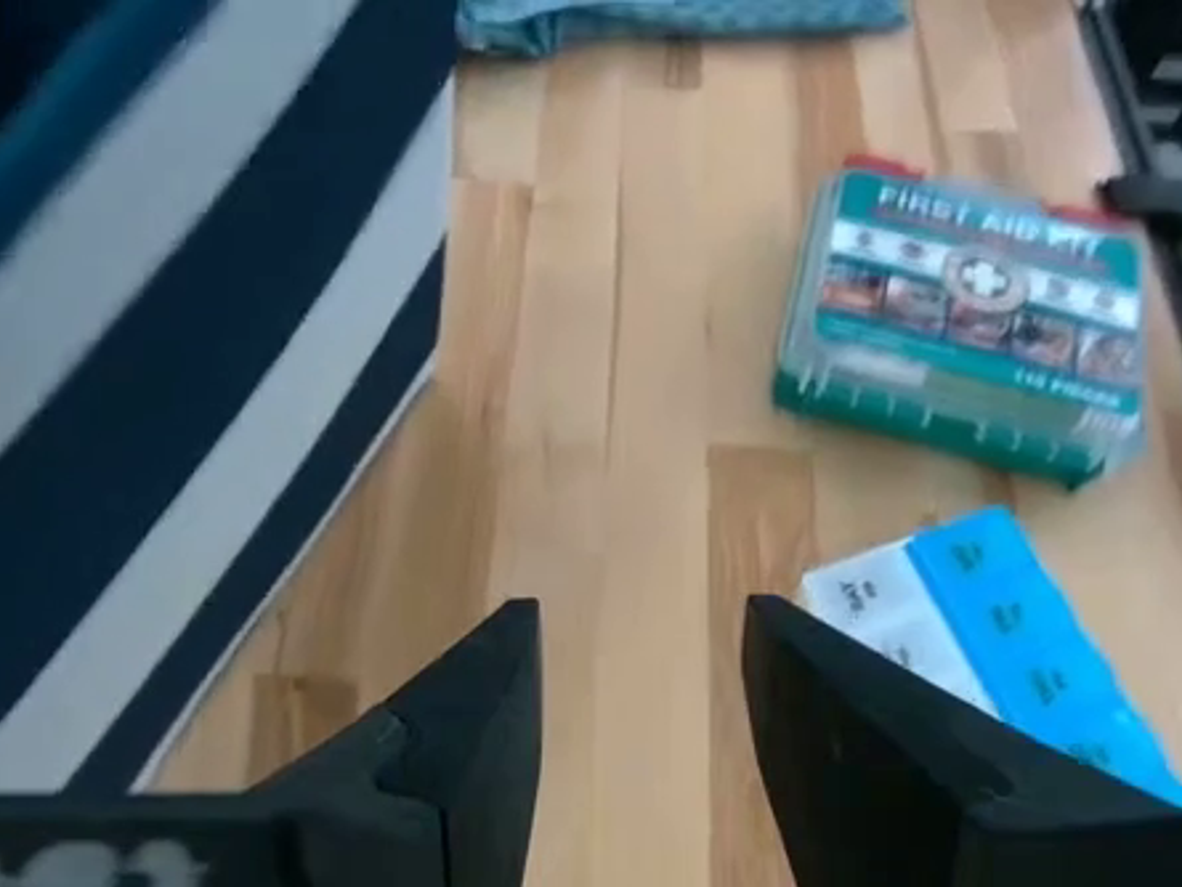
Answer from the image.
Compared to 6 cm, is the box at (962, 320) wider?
Yes.
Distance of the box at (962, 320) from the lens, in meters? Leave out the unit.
0.354
